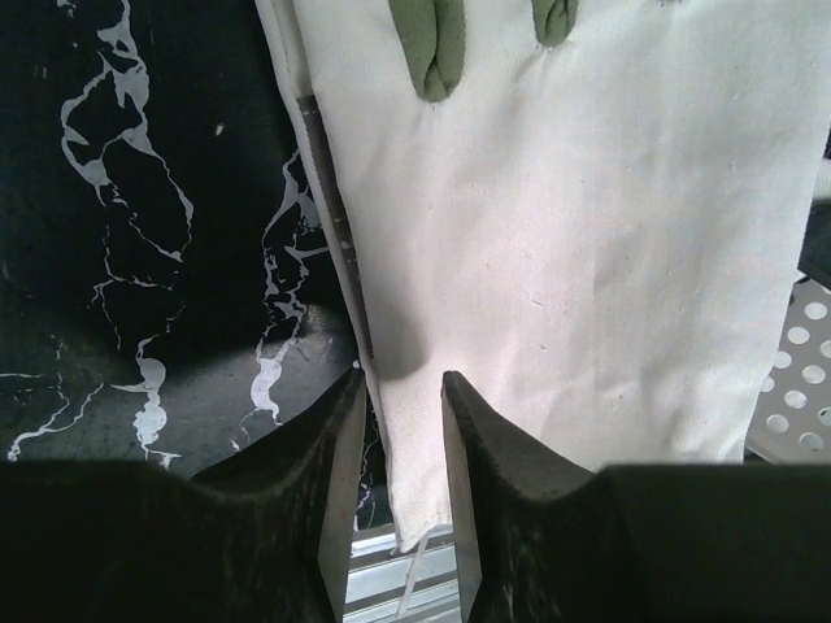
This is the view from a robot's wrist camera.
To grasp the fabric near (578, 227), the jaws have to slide right.
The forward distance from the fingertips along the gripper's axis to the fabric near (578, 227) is 4.4 centimetres.
